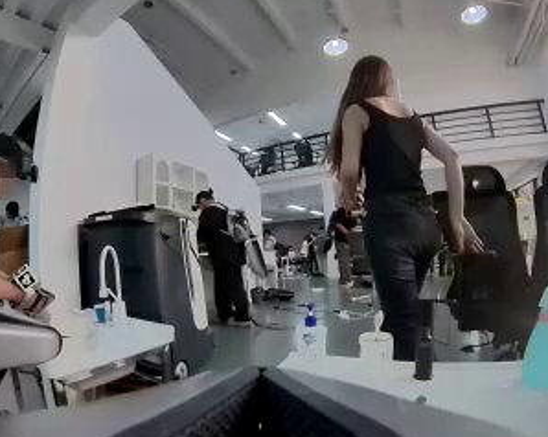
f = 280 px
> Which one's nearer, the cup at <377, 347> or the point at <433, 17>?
That would be the cup at <377, 347>.
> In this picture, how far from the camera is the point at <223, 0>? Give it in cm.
About 504.6 centimeters from the camera.
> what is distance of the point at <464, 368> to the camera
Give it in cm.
Somewhere near 53.3 centimeters.
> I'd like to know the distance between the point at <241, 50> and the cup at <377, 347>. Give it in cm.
I get 736.6 centimeters.
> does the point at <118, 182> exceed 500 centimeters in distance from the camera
no
